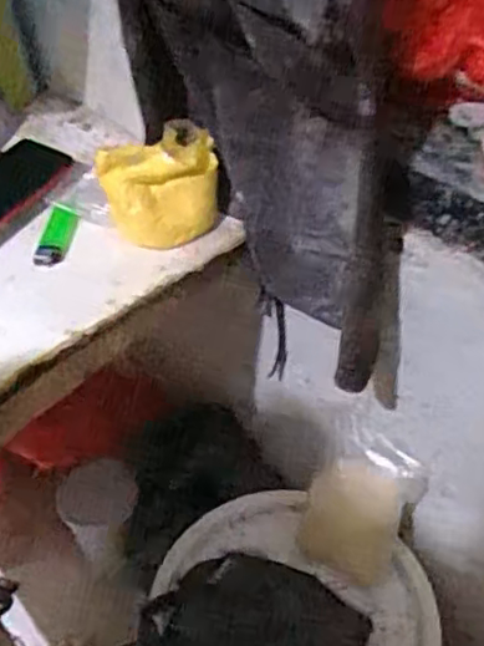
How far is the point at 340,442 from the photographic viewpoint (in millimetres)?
855

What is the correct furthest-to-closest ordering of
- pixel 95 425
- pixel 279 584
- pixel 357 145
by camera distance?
pixel 95 425
pixel 279 584
pixel 357 145

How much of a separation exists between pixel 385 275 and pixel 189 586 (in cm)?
41.1

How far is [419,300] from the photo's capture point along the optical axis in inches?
26.17

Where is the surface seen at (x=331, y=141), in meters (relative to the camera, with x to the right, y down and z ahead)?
(0.071, -0.144, 0.632)

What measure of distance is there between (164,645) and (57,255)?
41.3 cm

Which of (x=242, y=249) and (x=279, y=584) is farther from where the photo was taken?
(x=279, y=584)

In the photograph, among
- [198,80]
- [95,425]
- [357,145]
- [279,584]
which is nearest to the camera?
[357,145]

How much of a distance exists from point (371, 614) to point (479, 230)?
1.463 ft

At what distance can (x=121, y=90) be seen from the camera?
0.83m

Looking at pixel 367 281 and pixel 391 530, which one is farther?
pixel 391 530

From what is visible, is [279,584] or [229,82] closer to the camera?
[229,82]

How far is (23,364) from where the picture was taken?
0.63 m

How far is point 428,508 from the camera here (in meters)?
0.84

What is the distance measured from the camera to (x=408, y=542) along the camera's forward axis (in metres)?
0.89

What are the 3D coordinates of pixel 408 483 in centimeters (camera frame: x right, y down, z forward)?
(17.5, 16.9, 82.3)

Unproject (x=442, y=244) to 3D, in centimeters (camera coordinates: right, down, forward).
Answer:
(16.2, -6.3, 64.4)

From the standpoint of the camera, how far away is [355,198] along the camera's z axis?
26.05 inches

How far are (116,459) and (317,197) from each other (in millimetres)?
520

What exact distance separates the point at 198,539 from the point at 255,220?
0.38 meters

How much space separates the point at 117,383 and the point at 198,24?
0.52 m

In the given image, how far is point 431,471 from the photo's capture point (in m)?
0.80

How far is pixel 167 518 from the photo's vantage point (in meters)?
1.03
